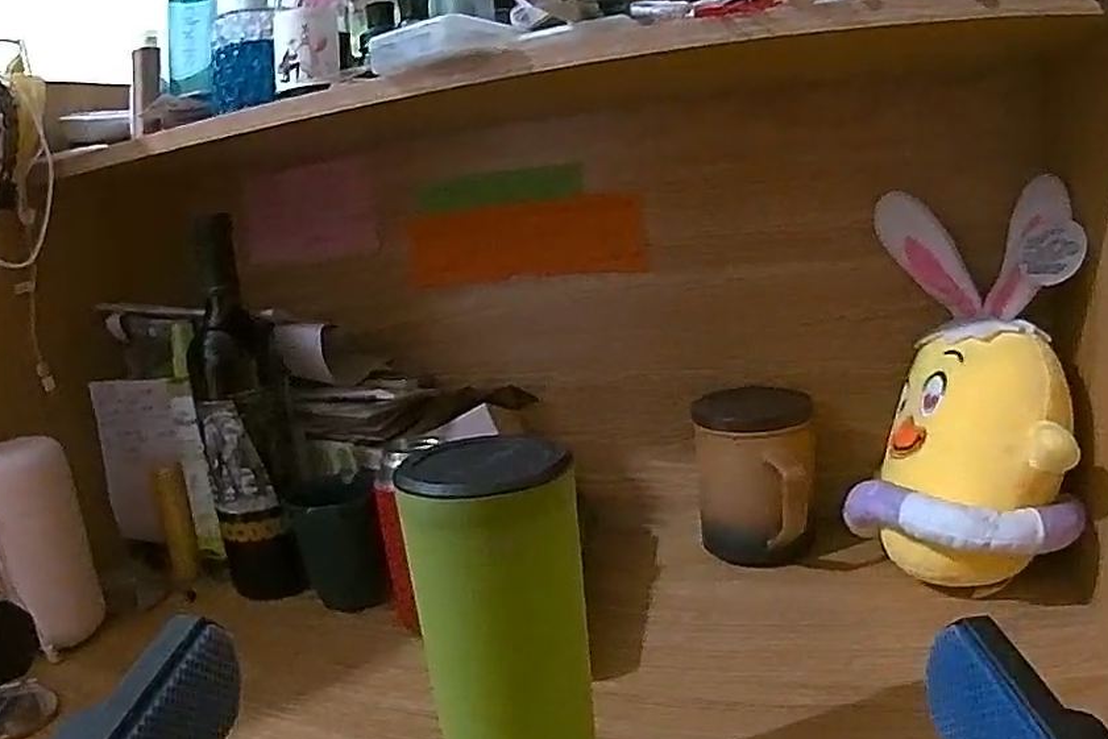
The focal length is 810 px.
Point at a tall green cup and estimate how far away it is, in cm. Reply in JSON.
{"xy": [490, 531], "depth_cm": 26.2}
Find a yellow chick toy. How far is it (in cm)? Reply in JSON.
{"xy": [966, 501], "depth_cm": 44.5}
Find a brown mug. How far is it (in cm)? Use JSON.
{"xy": [754, 435], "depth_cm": 54.7}
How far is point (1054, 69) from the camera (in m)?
0.457
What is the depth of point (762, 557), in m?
0.571
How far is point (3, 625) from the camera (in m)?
0.137
